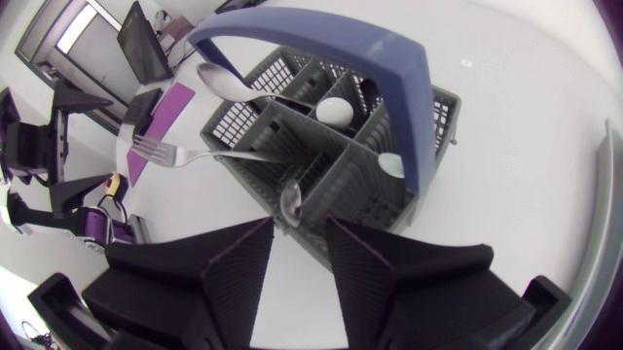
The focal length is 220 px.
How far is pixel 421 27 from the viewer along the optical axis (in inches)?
12.79

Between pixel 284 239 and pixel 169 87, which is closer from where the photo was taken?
pixel 284 239

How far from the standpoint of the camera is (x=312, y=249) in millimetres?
132

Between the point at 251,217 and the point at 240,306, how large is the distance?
247mm

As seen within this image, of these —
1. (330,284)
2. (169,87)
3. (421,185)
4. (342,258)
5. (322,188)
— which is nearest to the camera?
(342,258)

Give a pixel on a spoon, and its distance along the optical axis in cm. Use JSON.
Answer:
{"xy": [292, 200], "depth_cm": 11.7}

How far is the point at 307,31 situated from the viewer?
0.214 ft

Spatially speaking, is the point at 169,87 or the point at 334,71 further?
the point at 169,87

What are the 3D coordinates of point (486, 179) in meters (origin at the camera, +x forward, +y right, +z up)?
(0.190, 0.211, -0.018)

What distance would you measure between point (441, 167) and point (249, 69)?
45.2 centimetres

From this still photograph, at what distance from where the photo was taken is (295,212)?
4.71 inches

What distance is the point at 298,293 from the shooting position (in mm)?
229

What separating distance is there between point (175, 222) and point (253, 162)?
266 millimetres

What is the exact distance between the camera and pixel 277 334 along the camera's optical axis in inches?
8.32

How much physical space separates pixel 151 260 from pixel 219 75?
0.604 feet

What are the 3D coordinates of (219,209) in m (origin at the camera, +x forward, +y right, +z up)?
(0.333, -0.133, -0.073)

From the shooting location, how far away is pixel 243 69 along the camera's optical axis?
0.497m

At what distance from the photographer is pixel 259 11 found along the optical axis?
83mm
